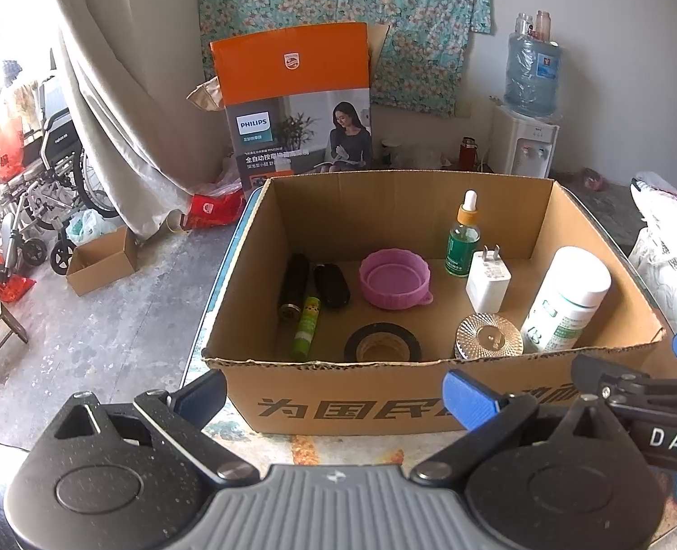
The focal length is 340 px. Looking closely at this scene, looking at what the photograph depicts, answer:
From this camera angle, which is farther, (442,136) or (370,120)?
(442,136)

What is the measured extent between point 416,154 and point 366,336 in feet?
5.05

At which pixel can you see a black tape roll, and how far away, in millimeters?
(381, 343), 299 millimeters

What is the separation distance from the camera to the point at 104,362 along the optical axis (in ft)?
2.86

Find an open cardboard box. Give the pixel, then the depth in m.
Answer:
(377, 406), 0.199 m

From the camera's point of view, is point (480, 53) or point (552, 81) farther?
point (480, 53)

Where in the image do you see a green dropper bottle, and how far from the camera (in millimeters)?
(463, 239), 338 millimeters

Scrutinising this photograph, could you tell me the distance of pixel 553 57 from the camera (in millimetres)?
1035

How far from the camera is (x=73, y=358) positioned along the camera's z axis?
881mm

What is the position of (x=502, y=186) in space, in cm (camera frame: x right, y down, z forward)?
(17.6, -9.7, 32.5)

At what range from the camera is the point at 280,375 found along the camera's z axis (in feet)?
0.57

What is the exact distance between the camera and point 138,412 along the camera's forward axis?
7.6 centimetres

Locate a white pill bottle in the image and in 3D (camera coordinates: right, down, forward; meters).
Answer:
[567,298], at (0.172, 0.015, 0.210)

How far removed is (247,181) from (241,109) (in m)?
0.26

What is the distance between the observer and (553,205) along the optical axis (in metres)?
0.32

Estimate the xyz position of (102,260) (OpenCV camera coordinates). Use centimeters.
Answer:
(-92.8, -7.1, 109.4)

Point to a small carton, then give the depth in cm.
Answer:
(101, 260), 109.4 cm

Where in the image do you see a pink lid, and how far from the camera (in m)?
(395, 279), 0.361 m

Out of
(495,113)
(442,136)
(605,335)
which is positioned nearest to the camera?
(605,335)

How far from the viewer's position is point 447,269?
37.4cm

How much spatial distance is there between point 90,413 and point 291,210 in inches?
12.06

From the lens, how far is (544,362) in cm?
16.3

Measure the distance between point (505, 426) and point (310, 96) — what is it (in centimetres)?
103.3
